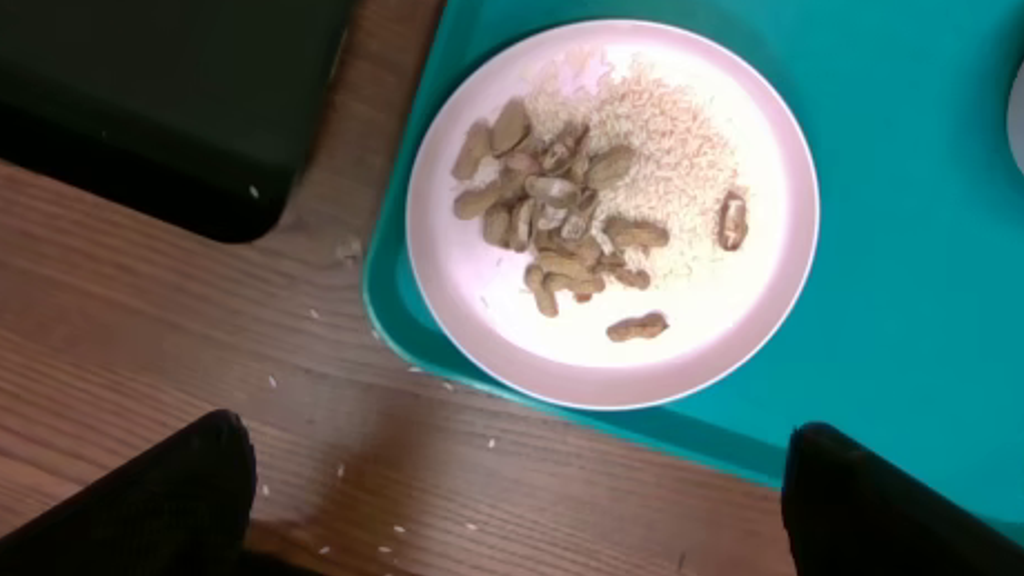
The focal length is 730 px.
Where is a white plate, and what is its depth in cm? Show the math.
Pixel: (550, 356)
Edges: (406, 214), (818, 214)
Apparent size = 818 − 406 = 412 px
Actual size ≈ 18.8 cm
Depth = focal length × actual size / apparent size = 730 × 18.8 / 412 = 33.3 cm
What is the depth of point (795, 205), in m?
0.330
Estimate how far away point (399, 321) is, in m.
0.360
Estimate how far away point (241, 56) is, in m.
0.331
